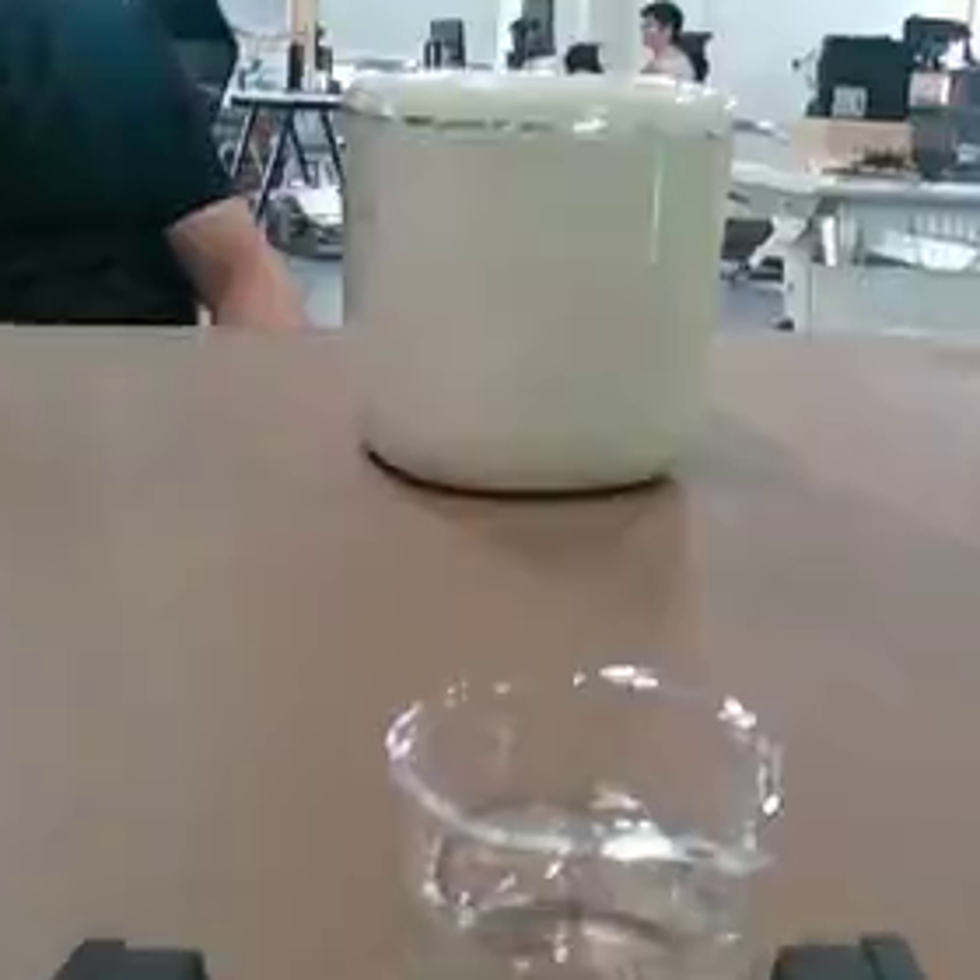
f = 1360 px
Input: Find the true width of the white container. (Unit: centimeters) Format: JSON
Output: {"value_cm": 12.8}
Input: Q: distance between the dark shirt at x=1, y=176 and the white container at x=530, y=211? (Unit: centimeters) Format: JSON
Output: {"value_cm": 88.2}
